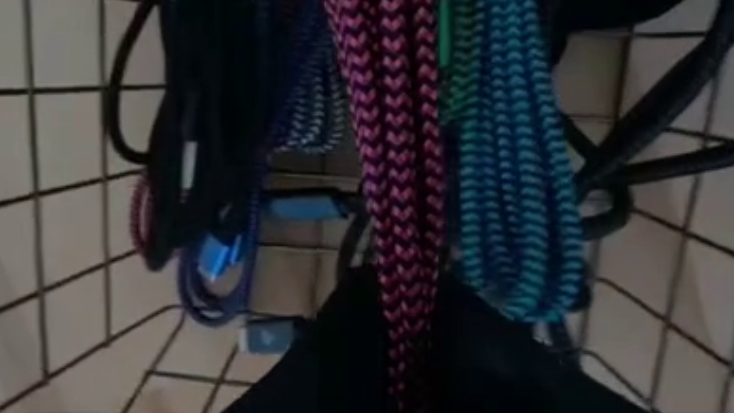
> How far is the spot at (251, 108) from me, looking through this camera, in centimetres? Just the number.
17.1
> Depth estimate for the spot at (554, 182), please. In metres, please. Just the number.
0.134
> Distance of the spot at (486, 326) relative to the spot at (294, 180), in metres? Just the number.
0.146
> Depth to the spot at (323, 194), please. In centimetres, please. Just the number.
19.7
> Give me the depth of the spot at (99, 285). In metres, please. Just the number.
0.245
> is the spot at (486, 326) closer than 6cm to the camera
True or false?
False
